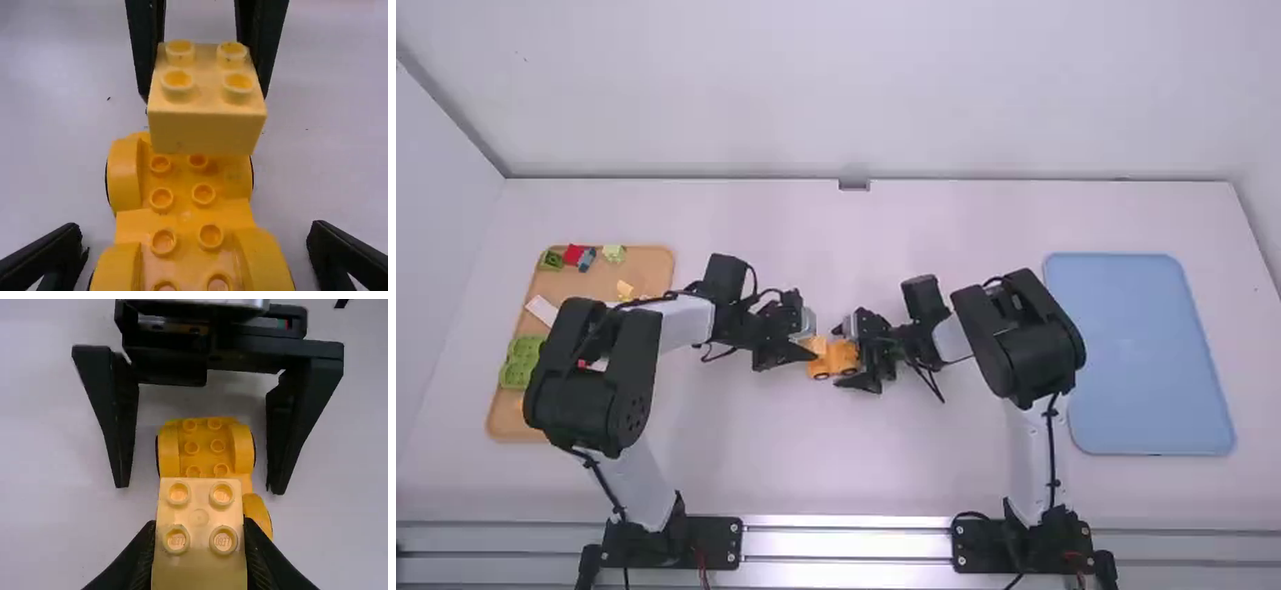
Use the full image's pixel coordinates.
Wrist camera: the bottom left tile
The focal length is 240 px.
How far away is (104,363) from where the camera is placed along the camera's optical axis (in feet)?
0.39

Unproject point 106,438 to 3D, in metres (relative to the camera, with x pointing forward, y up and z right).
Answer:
(0.131, 0.004, -0.052)

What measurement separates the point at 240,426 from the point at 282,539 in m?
0.07

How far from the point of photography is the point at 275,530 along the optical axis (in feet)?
0.48

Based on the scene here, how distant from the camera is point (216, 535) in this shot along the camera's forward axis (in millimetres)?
86

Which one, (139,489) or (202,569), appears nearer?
(202,569)

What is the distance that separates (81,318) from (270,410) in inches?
7.84

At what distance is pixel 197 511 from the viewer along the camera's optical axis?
89 mm

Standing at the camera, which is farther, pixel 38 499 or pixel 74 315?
pixel 74 315

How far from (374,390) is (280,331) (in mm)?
141

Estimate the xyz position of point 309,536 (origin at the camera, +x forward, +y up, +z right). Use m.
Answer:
(0.146, -0.056, 0.069)

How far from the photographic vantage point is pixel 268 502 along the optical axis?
155mm

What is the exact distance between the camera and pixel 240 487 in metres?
0.09

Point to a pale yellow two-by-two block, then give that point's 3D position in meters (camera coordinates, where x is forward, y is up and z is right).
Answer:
(200, 508), at (0.089, -0.023, 0.000)

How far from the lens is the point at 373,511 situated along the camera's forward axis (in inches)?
6.13

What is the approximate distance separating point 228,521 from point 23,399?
0.18 m

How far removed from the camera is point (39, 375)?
19.2 cm

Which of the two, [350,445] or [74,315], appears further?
[74,315]
